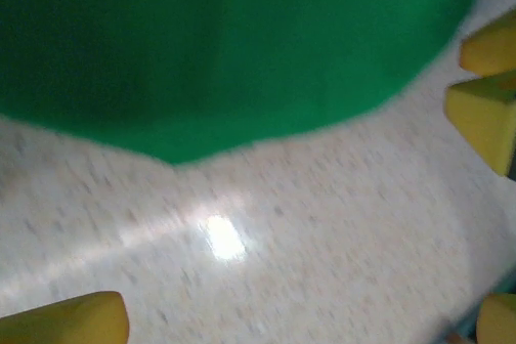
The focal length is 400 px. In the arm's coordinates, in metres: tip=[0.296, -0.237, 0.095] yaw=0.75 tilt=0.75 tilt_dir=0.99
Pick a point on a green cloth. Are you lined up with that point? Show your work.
Green cloth: at (175, 43)
Spot straight below the gripper: (161, 213)
Offset right in the image ≈ 0.010 m
Offset up in the image ≈ 0.060 m
Image right, in the arm's axes = (cos(yaw), sin(yaw)) = (cos(0.75), sin(0.75)) = (0.732, 0.682)
Image up, in the arm's axes = (-sin(yaw), cos(yaw)) = (-0.682, 0.732)
Move = offset right · image right + offset up · image up = 0.010 · (0.732, 0.682) + 0.060 · (-0.682, 0.732) = (-0.034, 0.051) m
New position = tip + move = (0.296, -0.237) + (-0.034, 0.051) = (0.262, -0.186) m
Distance to move = √((-0.034)² + 0.051²) = 0.061 m
Lined up (within 0.02 m)? 0.061 ≥ 0.02, so no
